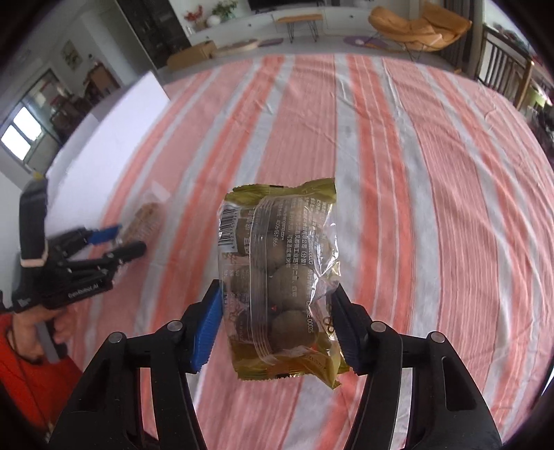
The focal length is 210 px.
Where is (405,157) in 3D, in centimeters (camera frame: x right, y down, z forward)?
(13.7, -7.6, 18.4)

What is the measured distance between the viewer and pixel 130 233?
231mm

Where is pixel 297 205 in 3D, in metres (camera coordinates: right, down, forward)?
(0.011, -0.012, 0.106)

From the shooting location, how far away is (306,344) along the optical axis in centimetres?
8.8

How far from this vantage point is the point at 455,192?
0.507 ft

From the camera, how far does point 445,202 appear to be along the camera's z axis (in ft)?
0.51

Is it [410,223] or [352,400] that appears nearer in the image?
[352,400]

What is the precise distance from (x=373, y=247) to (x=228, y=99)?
0.32 meters

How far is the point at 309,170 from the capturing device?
0.664 ft

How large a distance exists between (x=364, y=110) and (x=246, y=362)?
11.27 inches

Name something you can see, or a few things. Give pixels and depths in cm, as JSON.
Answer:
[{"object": "strip bag", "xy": [147, 221], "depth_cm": 23.3}]

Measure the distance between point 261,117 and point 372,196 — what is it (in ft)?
0.59

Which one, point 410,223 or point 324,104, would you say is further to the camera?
point 324,104

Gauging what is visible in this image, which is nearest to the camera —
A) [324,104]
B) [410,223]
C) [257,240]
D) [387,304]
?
[257,240]

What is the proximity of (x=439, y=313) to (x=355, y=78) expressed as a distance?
1.117ft

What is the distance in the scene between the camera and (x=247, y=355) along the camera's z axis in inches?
3.68

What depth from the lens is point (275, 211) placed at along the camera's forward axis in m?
0.11

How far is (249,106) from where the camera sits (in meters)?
0.28
